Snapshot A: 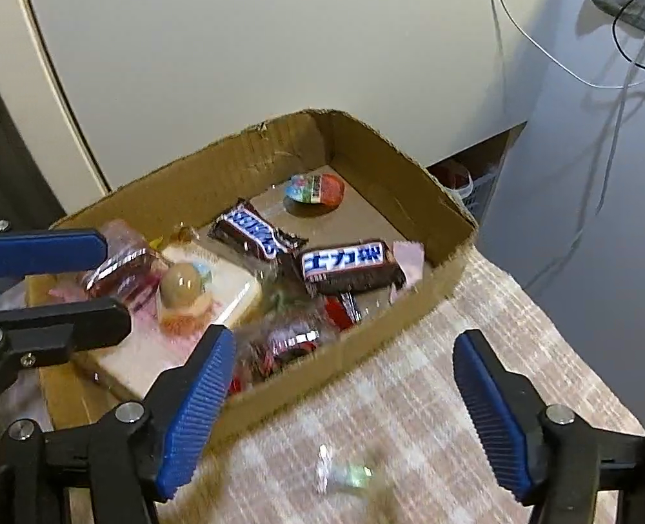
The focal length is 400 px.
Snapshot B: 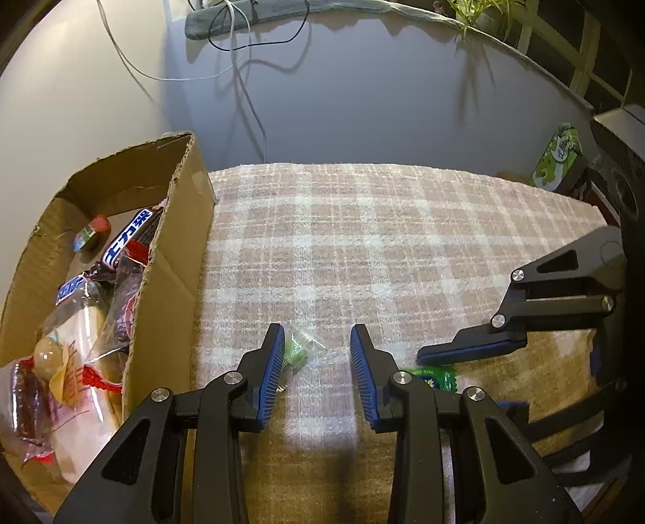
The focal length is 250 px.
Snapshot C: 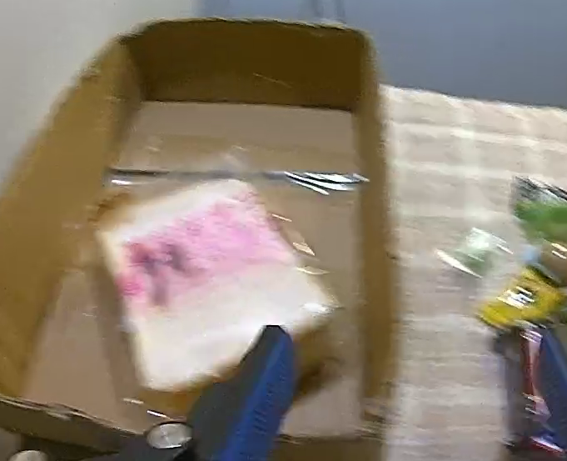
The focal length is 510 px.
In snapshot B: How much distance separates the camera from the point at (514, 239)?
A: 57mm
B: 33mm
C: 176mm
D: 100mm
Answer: C
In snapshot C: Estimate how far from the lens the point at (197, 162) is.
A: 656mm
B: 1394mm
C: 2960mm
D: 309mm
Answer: D
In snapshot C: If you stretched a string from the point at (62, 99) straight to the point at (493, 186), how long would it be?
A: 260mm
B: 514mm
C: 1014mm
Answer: A
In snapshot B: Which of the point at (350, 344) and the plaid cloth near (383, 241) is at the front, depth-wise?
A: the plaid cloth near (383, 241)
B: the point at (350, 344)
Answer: B
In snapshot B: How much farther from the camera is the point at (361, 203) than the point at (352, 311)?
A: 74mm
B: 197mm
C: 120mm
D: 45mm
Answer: D
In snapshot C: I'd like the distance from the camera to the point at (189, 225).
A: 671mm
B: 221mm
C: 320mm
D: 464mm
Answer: B
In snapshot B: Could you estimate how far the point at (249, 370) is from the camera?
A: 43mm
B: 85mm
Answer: B
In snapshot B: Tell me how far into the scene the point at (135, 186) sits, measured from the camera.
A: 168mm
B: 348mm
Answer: A
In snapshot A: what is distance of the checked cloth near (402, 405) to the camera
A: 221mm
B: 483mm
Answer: A
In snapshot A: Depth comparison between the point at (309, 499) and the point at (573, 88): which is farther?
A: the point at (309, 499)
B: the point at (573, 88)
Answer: B
